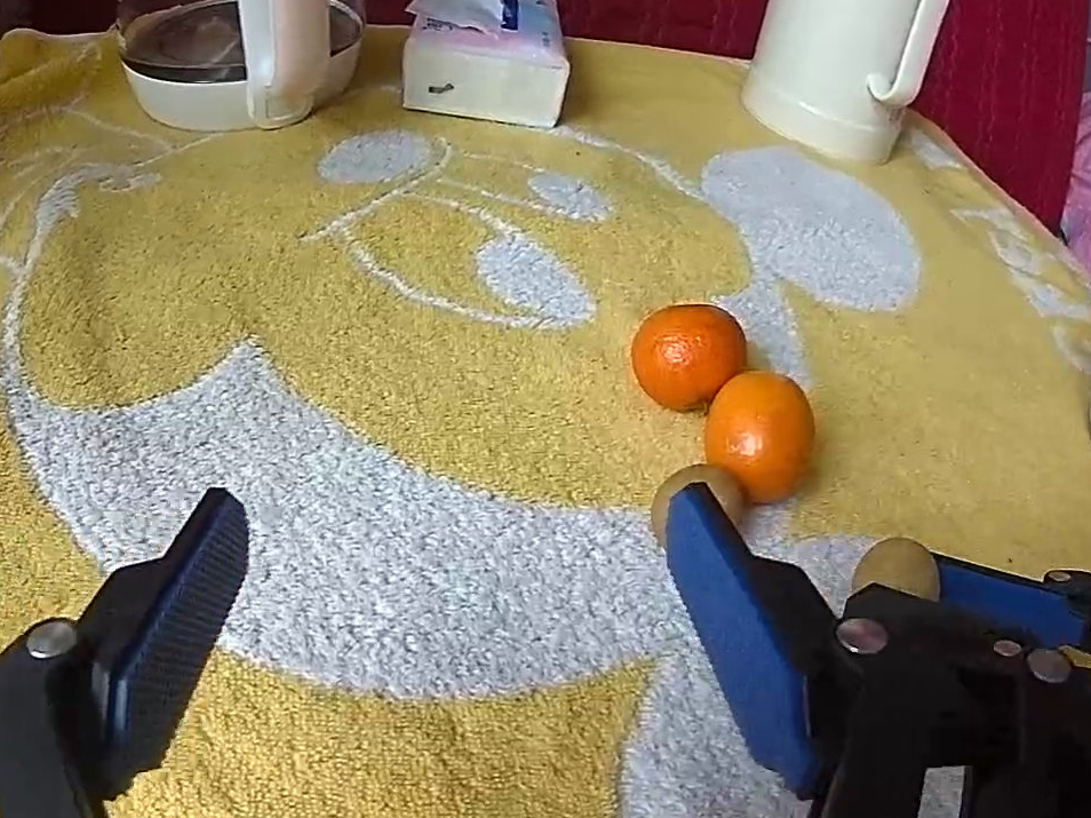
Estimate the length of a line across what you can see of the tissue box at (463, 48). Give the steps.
Actual size ≈ 9.2 cm
Opposite edges: (406, 40), (568, 64)
Size in the image = √((568 - 406)² + (64 - 40)²) = 164 px
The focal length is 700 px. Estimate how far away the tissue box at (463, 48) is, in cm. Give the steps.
Distance from the camera = focal length × actual size / size in the image = 700 × 9.2 / 164 = 39.3 cm
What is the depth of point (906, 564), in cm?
14.9
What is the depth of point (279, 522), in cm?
19.0
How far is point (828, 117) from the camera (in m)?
0.42
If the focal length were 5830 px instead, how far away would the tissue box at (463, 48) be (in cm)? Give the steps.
Distance from the camera = focal length × actual size / size in the image = 5830 × 9.2 / 164 = 327.0 cm
